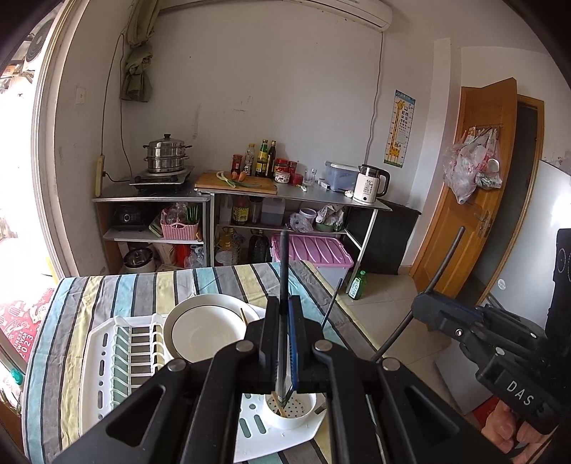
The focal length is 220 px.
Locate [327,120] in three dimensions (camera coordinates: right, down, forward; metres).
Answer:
(0.332, -0.913, 1.391)

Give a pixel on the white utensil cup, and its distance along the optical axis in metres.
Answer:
(291,409), 0.233 metres

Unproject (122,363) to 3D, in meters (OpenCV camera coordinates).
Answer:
(-0.271, 0.199, 0.258)

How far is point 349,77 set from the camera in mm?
1234

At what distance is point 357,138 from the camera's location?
149.2 cm

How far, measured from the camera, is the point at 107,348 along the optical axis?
0.270m

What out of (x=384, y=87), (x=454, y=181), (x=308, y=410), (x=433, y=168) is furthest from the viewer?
(x=433, y=168)

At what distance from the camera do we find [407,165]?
66.15 inches

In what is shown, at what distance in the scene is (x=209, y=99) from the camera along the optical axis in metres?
1.183

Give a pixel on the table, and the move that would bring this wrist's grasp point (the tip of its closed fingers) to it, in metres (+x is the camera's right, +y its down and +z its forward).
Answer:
[149,286], offset (-0.308, 0.061, 0.308)

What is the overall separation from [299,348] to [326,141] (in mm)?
1641

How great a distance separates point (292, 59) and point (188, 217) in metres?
1.293

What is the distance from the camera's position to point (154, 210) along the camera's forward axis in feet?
3.860

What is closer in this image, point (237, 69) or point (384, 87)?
point (237, 69)

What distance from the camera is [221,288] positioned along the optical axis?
19.26 inches

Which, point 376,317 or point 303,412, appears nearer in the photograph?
point 303,412

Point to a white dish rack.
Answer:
(100,360)

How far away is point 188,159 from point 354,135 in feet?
4.063

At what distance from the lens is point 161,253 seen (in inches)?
54.96

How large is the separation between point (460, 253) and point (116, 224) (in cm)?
232.9
